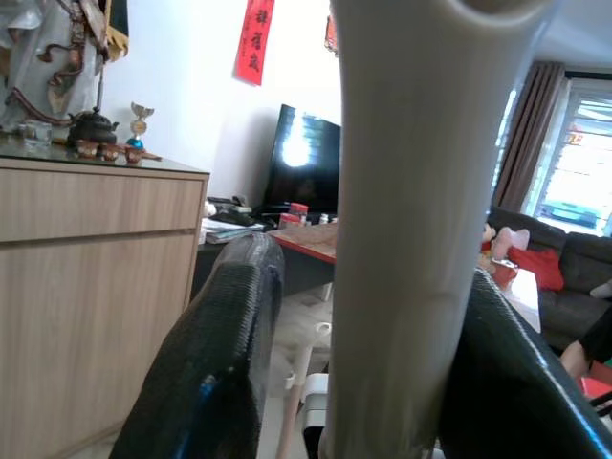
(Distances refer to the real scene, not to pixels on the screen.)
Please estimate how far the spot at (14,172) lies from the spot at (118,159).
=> Approximately 9.5 inches
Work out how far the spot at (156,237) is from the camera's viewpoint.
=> Approximately 42.8 inches
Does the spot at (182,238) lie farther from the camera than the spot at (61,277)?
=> Yes
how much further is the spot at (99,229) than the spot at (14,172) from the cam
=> Approximately 5.9 inches
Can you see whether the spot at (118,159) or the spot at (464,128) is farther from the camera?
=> The spot at (118,159)
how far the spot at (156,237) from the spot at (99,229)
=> Approximately 6.6 inches
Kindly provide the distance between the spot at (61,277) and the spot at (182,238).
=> Approximately 13.4 inches
